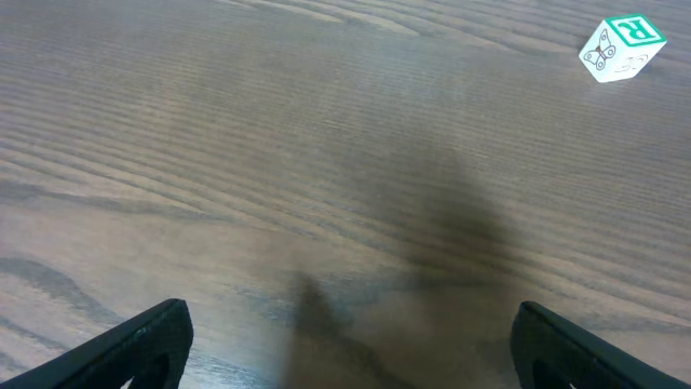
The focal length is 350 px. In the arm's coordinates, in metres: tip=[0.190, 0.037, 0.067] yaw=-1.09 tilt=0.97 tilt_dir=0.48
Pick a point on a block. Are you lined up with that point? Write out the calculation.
Block: pixel (627, 41)
Where the gripper would land, going straight down: (344, 348)
Gap right in the picture ≈ 0.178 m
Gap up in the picture ≈ 0.179 m
Picture right, in the arm's axes = (cos(yaw), sin(yaw)) = (cos(-1.09), sin(-1.09)) = (0.462, -0.887)
Picture up, in the arm's axes = (-sin(yaw), cos(yaw)) = (0.887, 0.462)
Move = gap right · picture right + gap up · picture up = 0.178 · (0.462, -0.887) + 0.179 · (0.887, 0.462) = (0.241, -0.075) m
New position = tip + move = (0.190, 0.037) + (0.241, -0.075) = (0.431, -0.038) m
Distance to move = √(0.241² + (-0.075)²) = 0.252 m
Lined up (within 0.02 m)? 0.252 ≥ 0.02, so no
